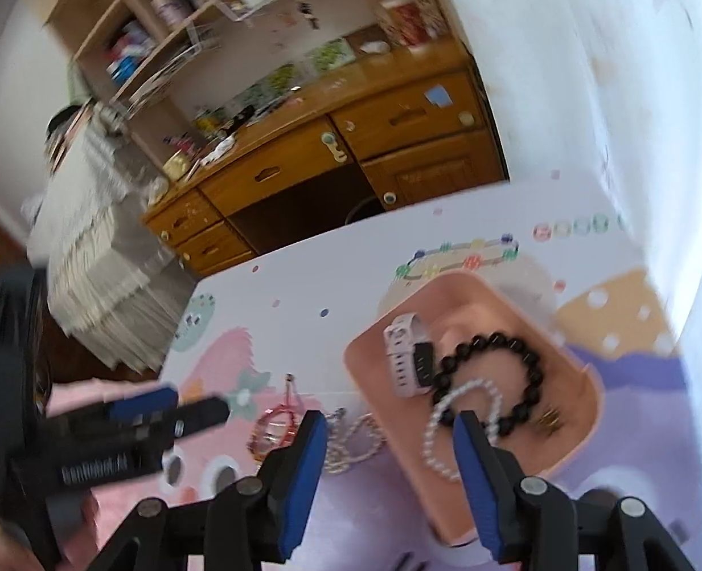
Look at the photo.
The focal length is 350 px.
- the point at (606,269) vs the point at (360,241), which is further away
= point at (360,241)
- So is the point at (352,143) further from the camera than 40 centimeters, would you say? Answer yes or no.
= yes
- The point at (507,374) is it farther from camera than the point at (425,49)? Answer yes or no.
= no
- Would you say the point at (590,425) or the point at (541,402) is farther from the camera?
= point at (541,402)
